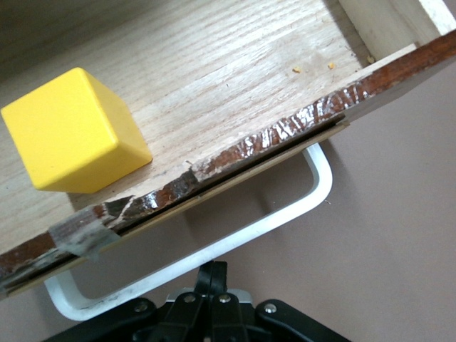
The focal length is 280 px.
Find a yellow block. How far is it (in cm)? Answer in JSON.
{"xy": [76, 135], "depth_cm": 15.3}
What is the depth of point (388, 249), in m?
0.28
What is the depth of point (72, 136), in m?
0.15
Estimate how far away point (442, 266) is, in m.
0.27
